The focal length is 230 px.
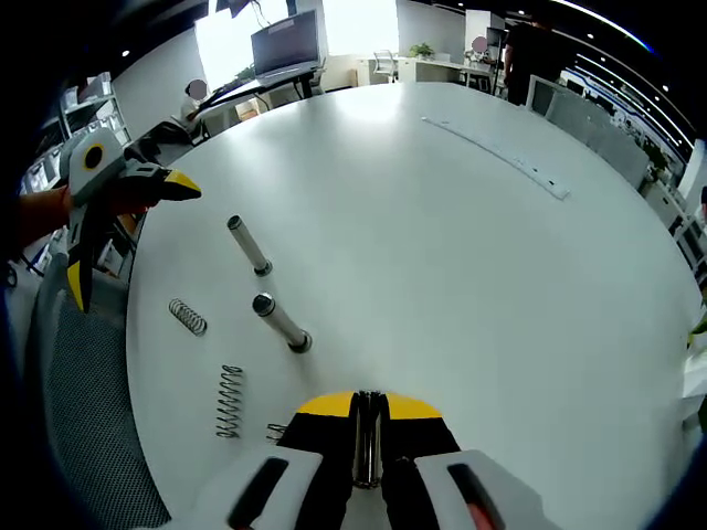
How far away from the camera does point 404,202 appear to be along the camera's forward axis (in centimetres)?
22.7

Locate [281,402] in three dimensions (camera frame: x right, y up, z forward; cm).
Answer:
(-5.5, -7.9, 13.4)

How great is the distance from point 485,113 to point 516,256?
1.697 feet

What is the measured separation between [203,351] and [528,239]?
0.32 meters

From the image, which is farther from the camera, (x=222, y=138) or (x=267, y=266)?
(x=222, y=138)

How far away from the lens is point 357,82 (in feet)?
10.68

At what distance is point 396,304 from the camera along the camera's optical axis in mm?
167

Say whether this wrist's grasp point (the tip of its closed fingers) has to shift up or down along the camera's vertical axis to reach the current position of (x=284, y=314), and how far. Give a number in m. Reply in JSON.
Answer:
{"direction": "up", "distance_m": 0.045}

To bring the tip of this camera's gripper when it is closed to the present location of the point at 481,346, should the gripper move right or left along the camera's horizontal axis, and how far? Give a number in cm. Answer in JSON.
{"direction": "right", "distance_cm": 7.7}

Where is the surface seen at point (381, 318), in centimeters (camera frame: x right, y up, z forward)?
(1.2, -2.5, 16.2)

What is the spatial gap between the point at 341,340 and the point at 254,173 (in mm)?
284

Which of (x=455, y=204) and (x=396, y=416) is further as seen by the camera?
(x=455, y=204)

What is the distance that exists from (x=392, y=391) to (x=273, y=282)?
0.13 metres

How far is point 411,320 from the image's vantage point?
16.0cm

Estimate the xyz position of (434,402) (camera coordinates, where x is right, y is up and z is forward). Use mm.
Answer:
(44, -75, 129)

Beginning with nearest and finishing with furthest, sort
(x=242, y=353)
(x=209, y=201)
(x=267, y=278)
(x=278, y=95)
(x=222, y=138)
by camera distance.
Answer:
(x=242, y=353), (x=267, y=278), (x=209, y=201), (x=222, y=138), (x=278, y=95)

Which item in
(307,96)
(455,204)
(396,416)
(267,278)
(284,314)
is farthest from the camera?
(307,96)

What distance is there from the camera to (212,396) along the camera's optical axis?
134 mm

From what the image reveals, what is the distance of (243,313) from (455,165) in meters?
0.30

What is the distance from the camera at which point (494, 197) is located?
9.02 inches

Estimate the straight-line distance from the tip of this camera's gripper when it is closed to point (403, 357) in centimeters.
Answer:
3.3

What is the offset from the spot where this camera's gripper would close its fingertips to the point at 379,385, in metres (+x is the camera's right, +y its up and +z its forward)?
(0.005, -0.003, 0.012)

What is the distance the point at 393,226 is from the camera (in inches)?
8.19

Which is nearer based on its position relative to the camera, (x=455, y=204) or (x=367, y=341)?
(x=367, y=341)

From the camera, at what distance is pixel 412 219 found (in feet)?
0.70

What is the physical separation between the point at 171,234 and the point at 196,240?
0.07 meters

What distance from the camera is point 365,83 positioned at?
3179 mm
